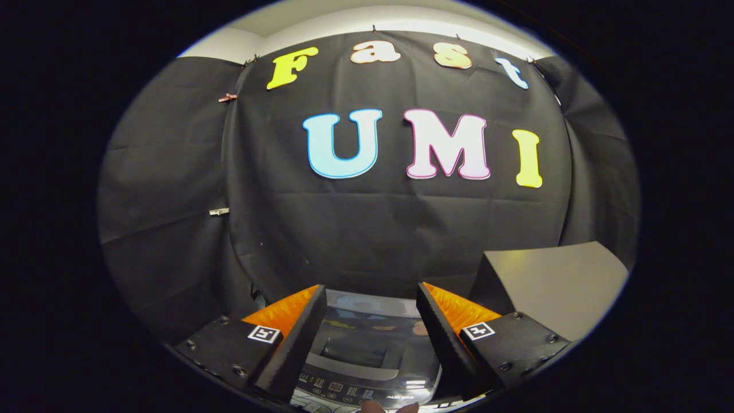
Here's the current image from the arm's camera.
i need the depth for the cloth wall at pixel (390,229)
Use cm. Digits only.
72.1
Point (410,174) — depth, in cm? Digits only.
67.6
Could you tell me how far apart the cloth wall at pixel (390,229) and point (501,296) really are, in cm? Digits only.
54.6
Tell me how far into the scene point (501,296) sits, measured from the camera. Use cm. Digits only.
18.9
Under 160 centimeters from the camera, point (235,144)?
yes
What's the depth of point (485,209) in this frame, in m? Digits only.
0.670
